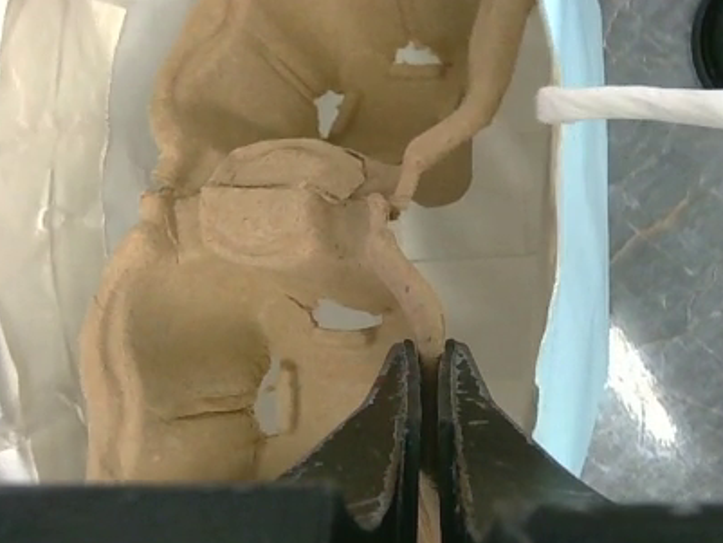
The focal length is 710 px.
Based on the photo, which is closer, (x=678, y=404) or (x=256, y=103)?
(x=256, y=103)

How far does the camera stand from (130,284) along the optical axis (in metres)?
0.159

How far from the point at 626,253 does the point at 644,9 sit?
0.126 metres

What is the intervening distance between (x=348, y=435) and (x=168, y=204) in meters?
0.084

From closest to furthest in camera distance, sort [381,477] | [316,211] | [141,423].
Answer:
[381,477]
[316,211]
[141,423]

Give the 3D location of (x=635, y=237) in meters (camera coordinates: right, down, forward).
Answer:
(0.147, -0.018, 0.365)

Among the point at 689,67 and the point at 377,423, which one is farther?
the point at 689,67

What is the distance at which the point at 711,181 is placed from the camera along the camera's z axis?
0.348 metres

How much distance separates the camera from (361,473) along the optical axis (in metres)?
0.081

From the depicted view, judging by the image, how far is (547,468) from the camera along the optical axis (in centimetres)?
8.1

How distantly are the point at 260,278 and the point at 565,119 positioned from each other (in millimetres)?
76

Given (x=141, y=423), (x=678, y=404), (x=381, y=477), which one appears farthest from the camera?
(x=678, y=404)

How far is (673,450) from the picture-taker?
0.377 m

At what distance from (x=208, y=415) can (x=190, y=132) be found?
0.066 metres

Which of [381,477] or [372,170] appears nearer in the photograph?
[381,477]

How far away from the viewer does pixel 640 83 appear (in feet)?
1.148

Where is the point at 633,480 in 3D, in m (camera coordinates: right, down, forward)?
(0.155, 0.119, 0.387)

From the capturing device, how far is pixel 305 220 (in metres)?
0.142

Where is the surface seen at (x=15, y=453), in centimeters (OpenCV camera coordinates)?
(-8.5, 4.5, 18.5)

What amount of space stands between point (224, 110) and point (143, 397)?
69 mm

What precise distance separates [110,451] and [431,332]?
8.1 cm

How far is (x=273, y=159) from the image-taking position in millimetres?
146

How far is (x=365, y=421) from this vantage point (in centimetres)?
10.0
